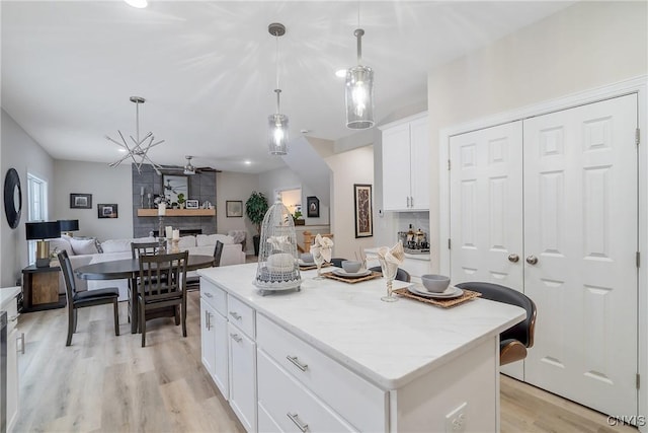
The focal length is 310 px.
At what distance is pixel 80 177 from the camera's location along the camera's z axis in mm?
7699

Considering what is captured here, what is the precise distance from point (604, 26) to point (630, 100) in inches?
19.6

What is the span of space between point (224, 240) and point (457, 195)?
457 cm

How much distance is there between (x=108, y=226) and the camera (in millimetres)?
8055

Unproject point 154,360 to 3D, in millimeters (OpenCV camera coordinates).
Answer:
(-1517, 1286, 2754)

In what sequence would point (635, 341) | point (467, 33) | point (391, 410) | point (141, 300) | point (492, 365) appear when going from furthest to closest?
1. point (141, 300)
2. point (467, 33)
3. point (635, 341)
4. point (492, 365)
5. point (391, 410)

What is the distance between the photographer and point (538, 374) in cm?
222

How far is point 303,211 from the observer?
332 inches

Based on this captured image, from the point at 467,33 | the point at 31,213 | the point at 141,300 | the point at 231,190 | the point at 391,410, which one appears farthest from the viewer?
the point at 231,190

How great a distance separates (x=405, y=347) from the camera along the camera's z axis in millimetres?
987

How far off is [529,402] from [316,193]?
5.49 m

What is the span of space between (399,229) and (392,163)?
0.94 metres

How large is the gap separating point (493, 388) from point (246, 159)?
720cm

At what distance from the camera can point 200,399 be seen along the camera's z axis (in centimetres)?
217

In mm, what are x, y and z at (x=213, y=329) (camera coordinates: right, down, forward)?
(-777, 788, 2158)

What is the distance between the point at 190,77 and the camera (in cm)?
300

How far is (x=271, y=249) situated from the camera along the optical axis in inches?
69.2

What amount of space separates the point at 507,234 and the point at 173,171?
342 inches

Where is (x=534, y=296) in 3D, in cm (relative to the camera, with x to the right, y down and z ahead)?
(153, 58, 225)

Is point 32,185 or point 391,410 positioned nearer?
point 391,410

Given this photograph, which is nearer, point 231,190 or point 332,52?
point 332,52

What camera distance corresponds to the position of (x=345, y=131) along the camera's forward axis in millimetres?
5121

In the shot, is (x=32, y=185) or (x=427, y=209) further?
(x=32, y=185)
